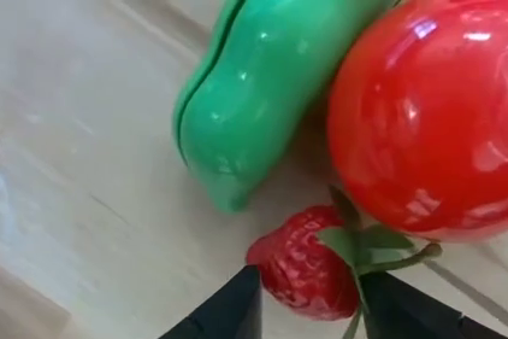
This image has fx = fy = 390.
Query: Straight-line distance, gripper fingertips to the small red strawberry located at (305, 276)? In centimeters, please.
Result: The small red strawberry located at (305, 276) sits 0.7 centimeters from the gripper's fingertips.
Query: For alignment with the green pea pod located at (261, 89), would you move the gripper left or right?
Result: To line up with the green pea pod located at (261, 89), the gripper must shift left.
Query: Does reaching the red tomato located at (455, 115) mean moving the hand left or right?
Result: Relative to the gripper, the red tomato located at (455, 115) is on the right.
